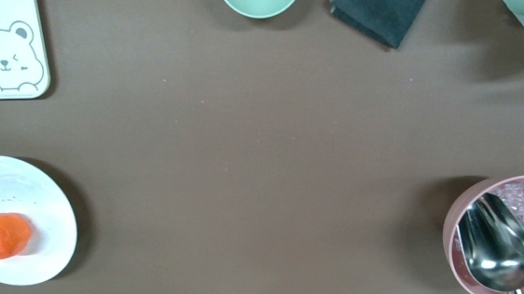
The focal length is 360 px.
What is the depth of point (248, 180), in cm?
58.5
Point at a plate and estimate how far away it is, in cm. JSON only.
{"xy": [8, 186], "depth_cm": 59.1}
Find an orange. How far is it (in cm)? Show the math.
Position in the image: (3, 233)
Opposite edges: (1, 213), (1, 258)
Size in the image = 258 - 213 = 45 px
Physical size: about 7.2 cm
Distance from the camera = focal length * physical size / size in the image = 360 * 7.2 / 45 = 57.6 cm
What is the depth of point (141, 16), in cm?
52.6
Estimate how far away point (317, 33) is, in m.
0.53
